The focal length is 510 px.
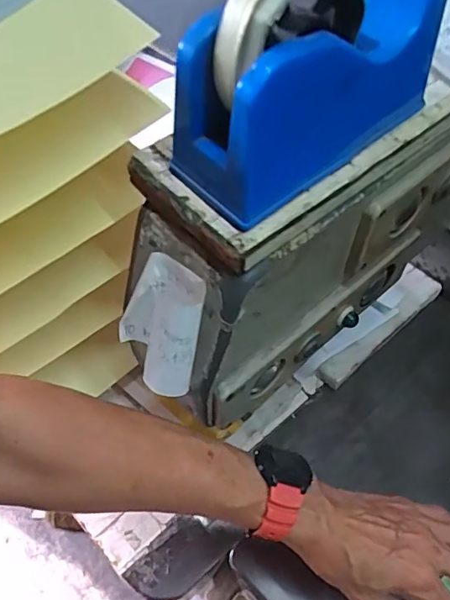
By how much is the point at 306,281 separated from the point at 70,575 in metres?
1.207

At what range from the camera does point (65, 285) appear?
15.23 inches

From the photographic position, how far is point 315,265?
0.354 metres

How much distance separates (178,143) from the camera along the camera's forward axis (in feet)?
1.010

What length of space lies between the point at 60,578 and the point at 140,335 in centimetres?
114.6

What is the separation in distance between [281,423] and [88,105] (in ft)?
1.164

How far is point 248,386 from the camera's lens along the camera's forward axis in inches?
14.87

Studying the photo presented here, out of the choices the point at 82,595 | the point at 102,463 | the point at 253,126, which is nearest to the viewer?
the point at 253,126

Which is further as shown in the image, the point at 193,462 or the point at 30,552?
the point at 30,552

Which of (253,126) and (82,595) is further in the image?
(82,595)

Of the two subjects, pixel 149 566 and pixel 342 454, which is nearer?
pixel 149 566

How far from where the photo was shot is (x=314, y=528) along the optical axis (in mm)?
343

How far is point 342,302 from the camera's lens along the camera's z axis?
419mm

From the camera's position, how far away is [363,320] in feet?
1.889

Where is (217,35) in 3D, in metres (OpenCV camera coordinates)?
(-0.004, -0.119, 0.250)

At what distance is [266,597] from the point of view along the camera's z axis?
0.435 m

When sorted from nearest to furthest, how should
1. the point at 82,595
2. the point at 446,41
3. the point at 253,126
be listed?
1. the point at 253,126
2. the point at 446,41
3. the point at 82,595

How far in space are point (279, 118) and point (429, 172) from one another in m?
0.152

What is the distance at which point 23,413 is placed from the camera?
0.278 metres

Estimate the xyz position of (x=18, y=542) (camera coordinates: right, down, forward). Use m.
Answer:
(-0.550, 0.642, 1.270)

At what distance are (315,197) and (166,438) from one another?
17.4 cm

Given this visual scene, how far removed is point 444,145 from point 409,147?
0.166 ft

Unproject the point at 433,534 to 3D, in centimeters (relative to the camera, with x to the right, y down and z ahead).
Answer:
(14.8, 16.6, 35.4)
